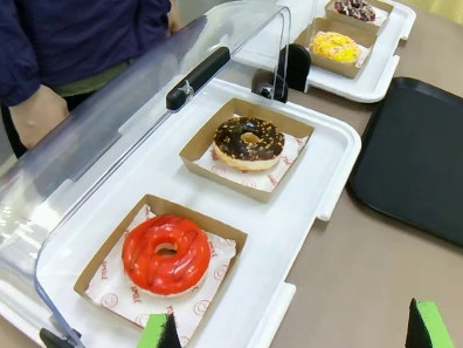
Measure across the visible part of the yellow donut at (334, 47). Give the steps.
True size ≈ 9.2 cm
Opposite edges: (312, 39), (360, 55)
Size in pixels = √((360 - 312)² + (55 - 39)²) = 51 px
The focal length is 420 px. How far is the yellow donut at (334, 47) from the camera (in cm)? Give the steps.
Depth = focal length · true size / size in pixels = 420 · 9.2 / 51 = 75.8 cm
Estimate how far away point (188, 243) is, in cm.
43.0
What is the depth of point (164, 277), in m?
0.40
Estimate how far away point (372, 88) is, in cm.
70.0
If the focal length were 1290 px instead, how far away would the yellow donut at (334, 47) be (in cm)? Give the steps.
Depth = focal length · true size / size in pixels = 1290 · 9.2 / 51 = 232.7 cm
